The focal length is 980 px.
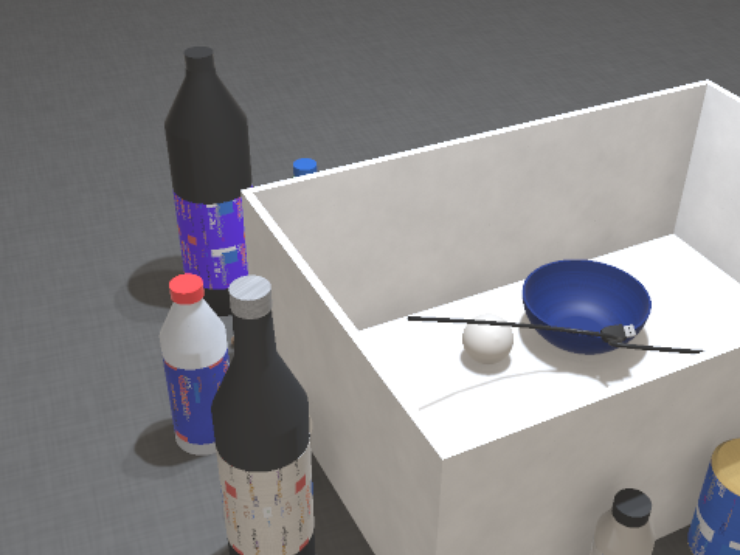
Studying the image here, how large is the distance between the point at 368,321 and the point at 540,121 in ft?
0.981

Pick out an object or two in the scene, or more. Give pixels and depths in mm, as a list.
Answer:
- bottle (262, 450): 749 mm
- bowl (584, 303): 1162 mm
- ball (487, 340): 1052 mm

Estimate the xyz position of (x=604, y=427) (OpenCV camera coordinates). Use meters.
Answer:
(0.181, 0.116, 0.751)

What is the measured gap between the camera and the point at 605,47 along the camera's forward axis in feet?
5.944

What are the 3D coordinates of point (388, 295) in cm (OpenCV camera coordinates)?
(2.2, 2.0, 112.6)

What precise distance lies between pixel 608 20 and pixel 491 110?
0.477m

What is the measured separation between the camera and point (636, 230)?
126.5cm

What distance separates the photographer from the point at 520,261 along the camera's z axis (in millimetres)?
1196

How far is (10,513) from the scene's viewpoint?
0.921 m

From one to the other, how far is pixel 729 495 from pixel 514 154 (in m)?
0.451

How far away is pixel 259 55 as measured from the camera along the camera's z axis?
1.768 m

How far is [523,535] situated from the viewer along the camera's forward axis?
0.784 meters

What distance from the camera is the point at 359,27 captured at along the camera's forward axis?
6.160 feet

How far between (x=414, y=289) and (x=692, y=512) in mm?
400

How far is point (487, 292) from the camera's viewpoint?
1.196 metres
